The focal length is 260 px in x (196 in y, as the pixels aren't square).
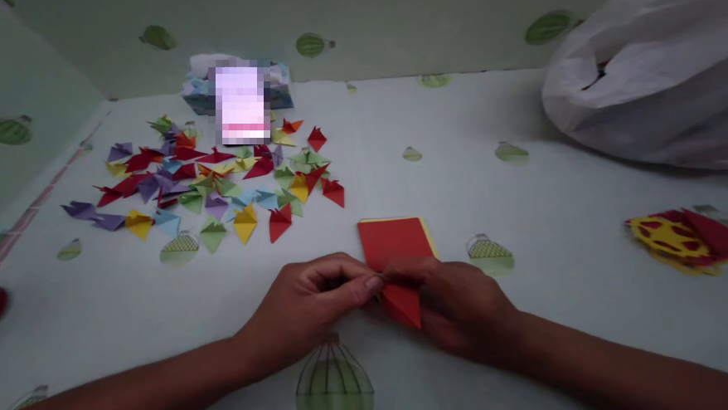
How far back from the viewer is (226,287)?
26.5 centimetres

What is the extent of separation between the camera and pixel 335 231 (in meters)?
0.307

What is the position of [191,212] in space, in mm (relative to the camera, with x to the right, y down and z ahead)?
(-221, 15, 303)

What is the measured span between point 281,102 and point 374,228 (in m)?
0.321

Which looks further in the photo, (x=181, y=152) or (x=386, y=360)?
(x=181, y=152)

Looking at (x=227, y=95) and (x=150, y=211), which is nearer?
(x=150, y=211)

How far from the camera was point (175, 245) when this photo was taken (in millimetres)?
280

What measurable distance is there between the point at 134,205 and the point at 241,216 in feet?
0.536

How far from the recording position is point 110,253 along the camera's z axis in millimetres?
266

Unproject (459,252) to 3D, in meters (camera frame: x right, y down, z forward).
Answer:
(0.100, 0.065, 0.311)

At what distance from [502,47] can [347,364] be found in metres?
0.690

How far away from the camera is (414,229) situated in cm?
31.2

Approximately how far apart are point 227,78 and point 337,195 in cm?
32.4

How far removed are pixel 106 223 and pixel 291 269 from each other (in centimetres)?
27.4

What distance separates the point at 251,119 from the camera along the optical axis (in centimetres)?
38.0

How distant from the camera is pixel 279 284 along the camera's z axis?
20.8cm

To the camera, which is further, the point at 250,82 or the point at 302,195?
the point at 250,82

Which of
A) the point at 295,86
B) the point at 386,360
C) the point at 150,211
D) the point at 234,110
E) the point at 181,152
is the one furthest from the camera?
the point at 295,86

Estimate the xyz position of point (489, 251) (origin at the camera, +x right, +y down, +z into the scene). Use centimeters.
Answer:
(13.0, 6.4, 31.5)

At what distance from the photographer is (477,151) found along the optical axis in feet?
1.295

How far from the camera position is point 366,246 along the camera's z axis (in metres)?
0.297

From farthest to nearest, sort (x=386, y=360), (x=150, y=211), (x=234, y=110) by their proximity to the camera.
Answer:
(x=234, y=110), (x=150, y=211), (x=386, y=360)

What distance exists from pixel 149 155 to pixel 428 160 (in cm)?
41.5
